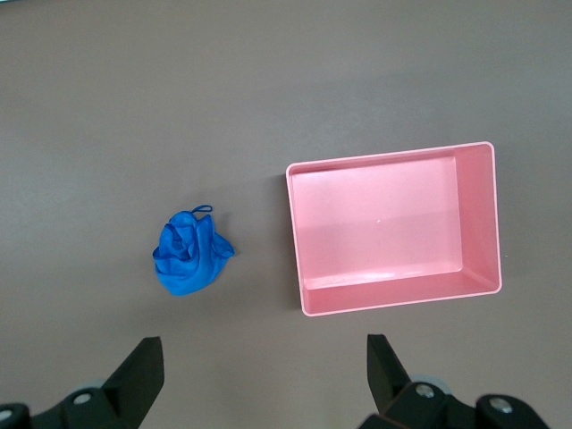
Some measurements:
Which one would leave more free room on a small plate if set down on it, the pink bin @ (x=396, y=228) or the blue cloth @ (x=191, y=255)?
the blue cloth

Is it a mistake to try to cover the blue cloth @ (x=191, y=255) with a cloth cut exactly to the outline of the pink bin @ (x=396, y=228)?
no

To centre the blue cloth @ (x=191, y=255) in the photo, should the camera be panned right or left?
left

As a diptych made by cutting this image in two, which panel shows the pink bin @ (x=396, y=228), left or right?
right

